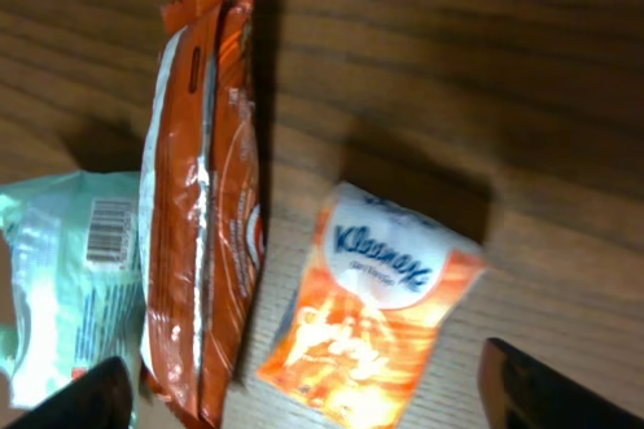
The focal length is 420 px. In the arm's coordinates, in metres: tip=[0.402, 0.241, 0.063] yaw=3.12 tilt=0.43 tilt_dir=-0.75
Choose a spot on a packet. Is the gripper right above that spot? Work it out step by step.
Packet: at (393, 267)
Spot straight below the gripper: (331, 329)
Error right in the picture ~ 0.017 m
Error up in the picture ~ 0.020 m
Picture right, in the arm's axes = (cos(yaw), sin(yaw)) = (cos(3.12), sin(3.12)) = (-1.000, 0.022)
Picture up, in the arm's axes = (-sin(yaw), cos(yaw)) = (-0.022, -1.000)
Move = error right * picture right + error up * picture up = 0.017 * (-1.000, 0.022) + 0.020 * (-0.022, -1.000) = (-0.017, -0.020) m
Target = tip + move = (0.402, 0.241) + (-0.017, -0.020) = (0.385, 0.221) m
Distance to move = sqrt((-0.017)**2 + (-0.020)**2) = 0.026 m
Lined up (within 0.02 m)? 0.026 >= 0.02, so no
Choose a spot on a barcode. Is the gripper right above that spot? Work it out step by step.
Barcode: at (110, 219)
Spot straight below the gripper: (331, 329)
Error right in the picture ~ -0.085 m
Error up in the picture ~ 0.029 m
Picture right, in the arm's axes = (cos(yaw), sin(yaw)) = (cos(3.12), sin(3.12)) = (-1.000, 0.022)
Picture up, in the arm's axes = (-sin(yaw), cos(yaw)) = (-0.022, -1.000)
Move = error right * picture right + error up * picture up = -0.085 * (-1.000, 0.022) + 0.029 * (-0.022, -1.000) = (0.084, -0.031) m
Target = tip + move = (0.402, 0.241) + (0.084, -0.031) = (0.486, 0.210) m
Distance to move = sqrt(0.084**2 + (-0.031)**2) = 0.090 m
Lined up (within 0.02 m)? 0.090 >= 0.02, so no
